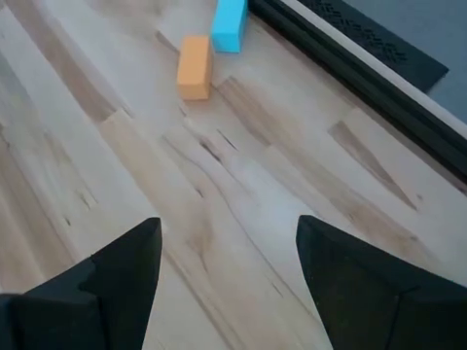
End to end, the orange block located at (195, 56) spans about 6.8 centimetres.
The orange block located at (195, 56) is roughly 3.5 centimetres across.
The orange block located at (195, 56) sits 32.8 centimetres from the camera.
